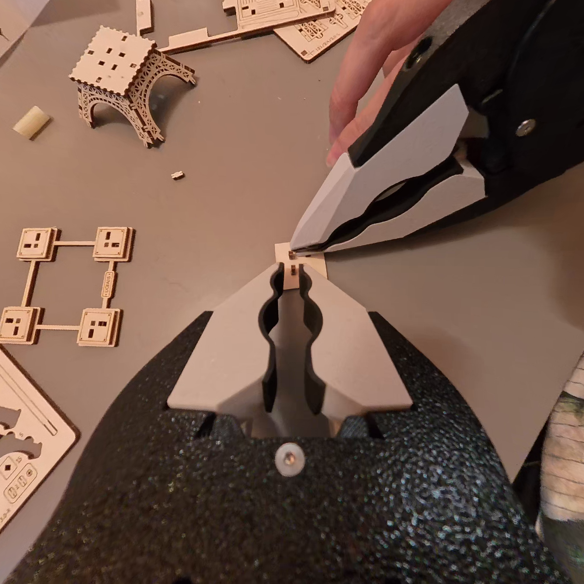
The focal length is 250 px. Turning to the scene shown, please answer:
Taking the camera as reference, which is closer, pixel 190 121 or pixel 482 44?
pixel 482 44

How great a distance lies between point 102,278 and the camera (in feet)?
0.567

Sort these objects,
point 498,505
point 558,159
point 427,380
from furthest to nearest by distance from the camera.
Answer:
point 558,159 > point 427,380 > point 498,505

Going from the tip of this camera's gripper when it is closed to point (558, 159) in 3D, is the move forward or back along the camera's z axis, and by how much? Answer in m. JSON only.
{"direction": "back", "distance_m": 0.049}

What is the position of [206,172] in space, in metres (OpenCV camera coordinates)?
(-0.063, -0.089, 0.182)

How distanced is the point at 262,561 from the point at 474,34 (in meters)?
0.135

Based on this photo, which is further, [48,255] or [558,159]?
[48,255]

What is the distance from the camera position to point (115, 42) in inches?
6.72

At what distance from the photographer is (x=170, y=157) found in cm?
18.7

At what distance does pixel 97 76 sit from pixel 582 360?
0.391m

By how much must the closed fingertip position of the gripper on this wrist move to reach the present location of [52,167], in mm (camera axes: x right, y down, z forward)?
(-189, -84, 41)

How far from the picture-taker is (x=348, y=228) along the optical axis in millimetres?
140

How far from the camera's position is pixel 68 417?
0.515 feet

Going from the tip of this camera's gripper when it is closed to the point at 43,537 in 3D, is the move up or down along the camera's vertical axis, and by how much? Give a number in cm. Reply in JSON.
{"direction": "down", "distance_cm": 6.1}

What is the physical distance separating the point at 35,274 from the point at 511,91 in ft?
0.918

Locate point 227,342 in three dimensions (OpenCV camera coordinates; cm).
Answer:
(-2.2, 1.7, 8.3)

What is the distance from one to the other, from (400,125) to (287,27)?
0.618ft

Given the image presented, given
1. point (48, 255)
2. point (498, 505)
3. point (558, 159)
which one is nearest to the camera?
point (498, 505)

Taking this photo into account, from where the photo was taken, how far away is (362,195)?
11.5cm

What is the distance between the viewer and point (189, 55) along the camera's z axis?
0.667ft

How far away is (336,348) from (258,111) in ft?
0.639

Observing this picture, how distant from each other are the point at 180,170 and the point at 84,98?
8.6 centimetres

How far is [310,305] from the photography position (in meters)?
0.103

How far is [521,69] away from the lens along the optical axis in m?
0.077

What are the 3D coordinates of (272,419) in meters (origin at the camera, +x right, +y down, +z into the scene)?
(-0.011, 0.077, 0.147)

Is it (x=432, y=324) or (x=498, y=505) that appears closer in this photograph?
(x=498, y=505)

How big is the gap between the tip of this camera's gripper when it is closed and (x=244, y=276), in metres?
0.035
